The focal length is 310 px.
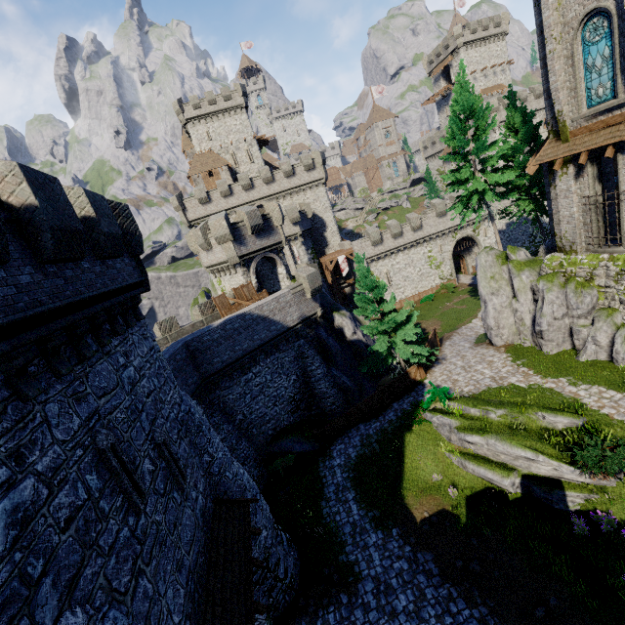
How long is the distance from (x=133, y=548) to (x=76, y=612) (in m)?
1.82

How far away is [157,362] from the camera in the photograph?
36.8ft

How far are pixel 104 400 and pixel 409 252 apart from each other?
137 feet

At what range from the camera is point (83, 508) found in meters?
5.52

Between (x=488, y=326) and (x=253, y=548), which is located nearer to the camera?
(x=253, y=548)

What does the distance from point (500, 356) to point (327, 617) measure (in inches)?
679

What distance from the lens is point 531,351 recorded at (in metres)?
19.9

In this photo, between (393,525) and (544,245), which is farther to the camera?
(544,245)

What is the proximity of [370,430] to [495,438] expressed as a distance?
27.6ft

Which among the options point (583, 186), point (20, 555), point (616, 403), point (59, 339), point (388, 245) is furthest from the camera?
point (388, 245)

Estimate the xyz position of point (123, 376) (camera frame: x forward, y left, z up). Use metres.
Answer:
(8.55, 5.17, -1.75)

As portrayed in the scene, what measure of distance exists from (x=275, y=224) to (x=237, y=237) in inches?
156

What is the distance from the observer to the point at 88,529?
17.9 feet

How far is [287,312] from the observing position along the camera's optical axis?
22.7 metres

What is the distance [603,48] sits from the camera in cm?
1423

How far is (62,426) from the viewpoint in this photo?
227 inches

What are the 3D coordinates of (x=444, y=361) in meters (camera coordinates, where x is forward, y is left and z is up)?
(23.95, -10.14, -3.78)

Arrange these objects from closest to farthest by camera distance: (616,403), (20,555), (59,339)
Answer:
(20,555)
(59,339)
(616,403)

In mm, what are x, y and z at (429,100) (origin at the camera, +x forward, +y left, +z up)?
(67938, -25370, 46176)

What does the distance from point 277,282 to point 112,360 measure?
21562 mm

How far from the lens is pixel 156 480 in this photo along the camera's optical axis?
323 inches

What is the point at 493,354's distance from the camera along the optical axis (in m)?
21.6

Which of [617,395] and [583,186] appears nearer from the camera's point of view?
[617,395]
